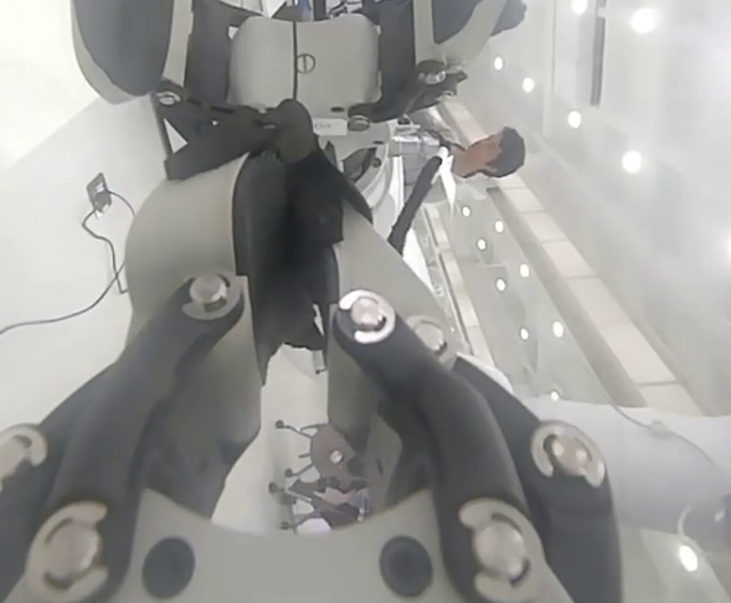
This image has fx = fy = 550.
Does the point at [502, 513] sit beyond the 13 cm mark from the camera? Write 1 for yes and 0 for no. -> 0
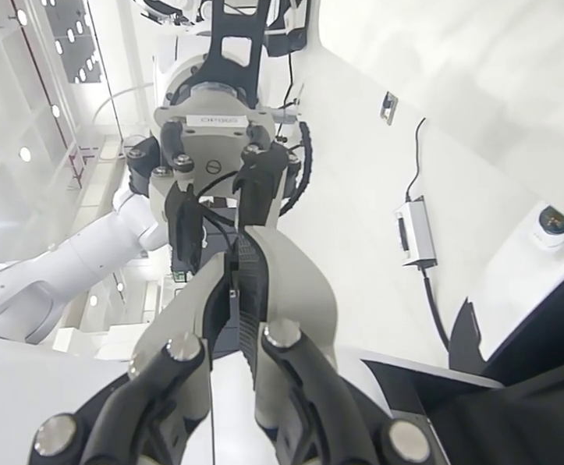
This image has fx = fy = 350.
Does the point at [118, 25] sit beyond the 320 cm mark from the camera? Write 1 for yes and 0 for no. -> 1
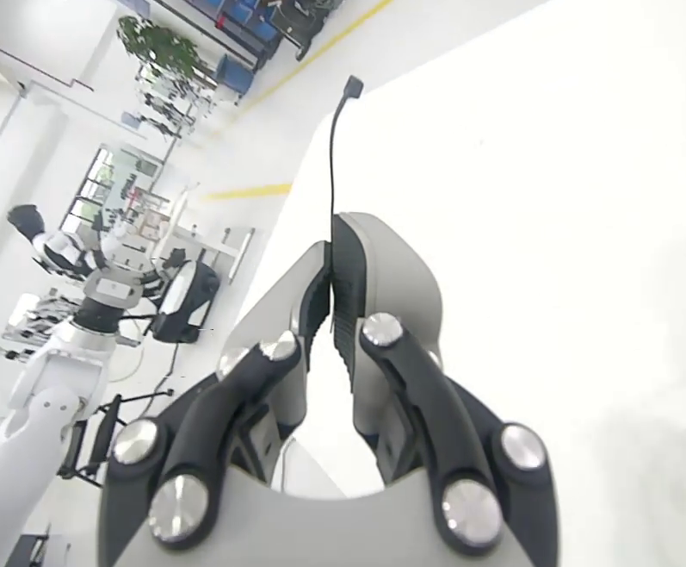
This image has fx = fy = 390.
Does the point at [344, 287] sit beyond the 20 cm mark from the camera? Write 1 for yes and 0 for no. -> 0
